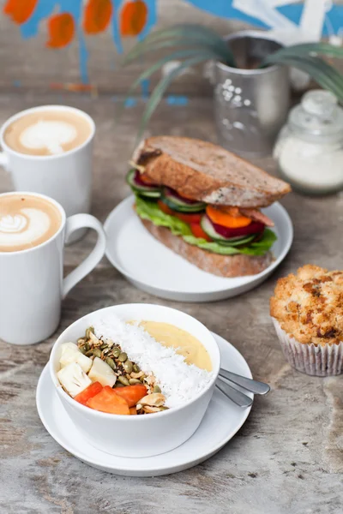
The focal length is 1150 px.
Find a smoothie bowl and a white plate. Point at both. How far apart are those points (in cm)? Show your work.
Smoothie bowl: at (135, 377), depth ≈ 89.1 cm
White plate: at (158, 464), depth ≈ 87.1 cm
Difference in the image plane ≈ 6.7 cm
Depth difference = 89.1 - 87.1 = 2.0 cm
Total distance = √(difference in the image plane² + depth difference²) = √(6.7² + 2.0²) = 7.0 cm
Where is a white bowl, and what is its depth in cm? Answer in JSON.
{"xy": [147, 425], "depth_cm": 84.7}
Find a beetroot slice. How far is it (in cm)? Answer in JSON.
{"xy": [238, 230], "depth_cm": 107.5}
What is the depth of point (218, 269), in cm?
108.9
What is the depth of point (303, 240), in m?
1.148
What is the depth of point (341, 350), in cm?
95.7
